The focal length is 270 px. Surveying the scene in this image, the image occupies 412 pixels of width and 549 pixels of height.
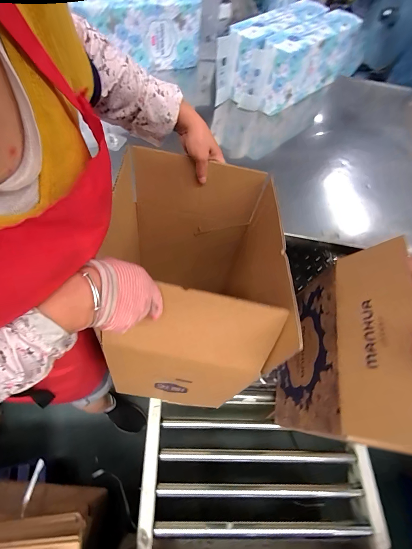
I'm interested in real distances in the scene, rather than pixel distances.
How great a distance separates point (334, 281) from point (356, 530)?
24.48 inches

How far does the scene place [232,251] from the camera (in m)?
0.648

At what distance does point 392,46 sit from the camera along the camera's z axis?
149.7cm

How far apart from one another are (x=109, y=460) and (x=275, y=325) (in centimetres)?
115.1

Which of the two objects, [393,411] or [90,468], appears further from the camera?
[90,468]

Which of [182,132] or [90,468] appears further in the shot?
[90,468]

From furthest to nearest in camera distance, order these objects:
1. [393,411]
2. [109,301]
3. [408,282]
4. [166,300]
[408,282] → [393,411] → [166,300] → [109,301]

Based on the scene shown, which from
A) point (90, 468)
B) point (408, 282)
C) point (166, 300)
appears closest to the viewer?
point (166, 300)

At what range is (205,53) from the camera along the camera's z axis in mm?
890

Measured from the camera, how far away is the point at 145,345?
1.405 feet

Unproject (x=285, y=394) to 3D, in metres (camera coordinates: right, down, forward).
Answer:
(0.208, 0.320, 0.718)

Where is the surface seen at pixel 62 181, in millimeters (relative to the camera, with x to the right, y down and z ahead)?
(-130, -83, 246)

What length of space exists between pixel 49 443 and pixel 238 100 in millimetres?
1444

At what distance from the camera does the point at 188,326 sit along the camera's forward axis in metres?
0.403

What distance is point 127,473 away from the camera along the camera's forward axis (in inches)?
43.10

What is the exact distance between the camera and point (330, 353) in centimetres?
54.7

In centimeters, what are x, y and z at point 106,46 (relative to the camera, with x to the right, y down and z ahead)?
(-13.4, -30.3, 37.7)

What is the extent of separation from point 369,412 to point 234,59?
856mm

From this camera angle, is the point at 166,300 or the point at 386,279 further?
the point at 386,279

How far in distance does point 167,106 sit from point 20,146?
11.34 inches

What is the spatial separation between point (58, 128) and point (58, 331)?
0.600ft

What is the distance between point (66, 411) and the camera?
118.9 cm

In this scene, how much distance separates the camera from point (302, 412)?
607 millimetres
